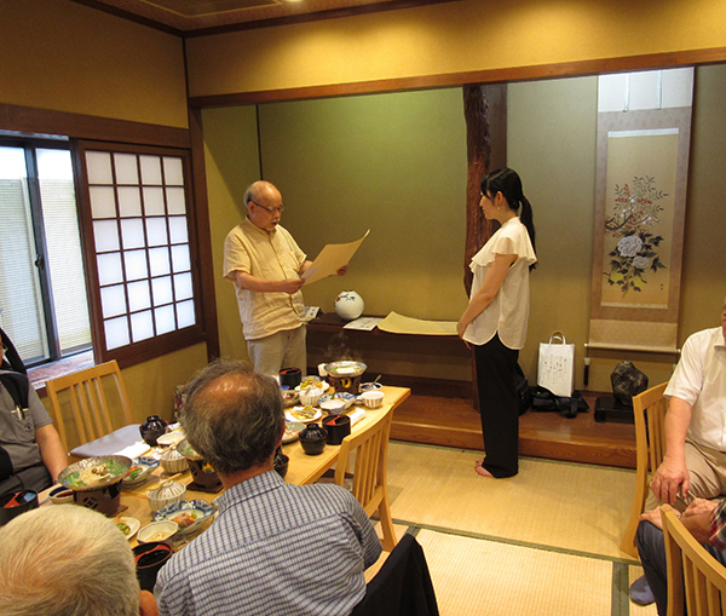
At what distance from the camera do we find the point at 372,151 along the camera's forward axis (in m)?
4.48

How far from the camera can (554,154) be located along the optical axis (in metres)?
3.97

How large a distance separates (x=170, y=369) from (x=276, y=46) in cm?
213

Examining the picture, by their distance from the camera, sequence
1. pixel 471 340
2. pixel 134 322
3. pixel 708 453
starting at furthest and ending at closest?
pixel 134 322 > pixel 471 340 > pixel 708 453

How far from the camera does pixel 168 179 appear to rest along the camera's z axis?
3.83 metres

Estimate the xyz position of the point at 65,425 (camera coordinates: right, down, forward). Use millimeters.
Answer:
(-1562, 617, 3135)

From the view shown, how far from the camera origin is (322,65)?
3.52 metres

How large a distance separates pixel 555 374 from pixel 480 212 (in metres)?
1.20

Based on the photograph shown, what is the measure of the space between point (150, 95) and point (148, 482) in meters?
2.57

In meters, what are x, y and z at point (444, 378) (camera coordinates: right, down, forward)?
(0.62, 0.53, 4.54)

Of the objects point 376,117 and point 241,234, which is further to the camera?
point 376,117

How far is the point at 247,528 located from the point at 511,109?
11.9 ft

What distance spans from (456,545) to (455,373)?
203 cm

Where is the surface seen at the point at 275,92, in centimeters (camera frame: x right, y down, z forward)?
(-54, -132, 365)

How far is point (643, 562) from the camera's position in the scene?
6.04ft

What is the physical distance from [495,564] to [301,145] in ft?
11.0

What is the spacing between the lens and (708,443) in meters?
2.12

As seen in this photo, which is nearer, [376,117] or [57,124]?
[57,124]

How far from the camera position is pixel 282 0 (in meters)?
3.22

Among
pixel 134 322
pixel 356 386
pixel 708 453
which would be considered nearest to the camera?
pixel 708 453

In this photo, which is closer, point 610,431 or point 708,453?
point 708,453

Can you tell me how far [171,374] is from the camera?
12.7ft

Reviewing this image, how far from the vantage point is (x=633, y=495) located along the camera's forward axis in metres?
2.95
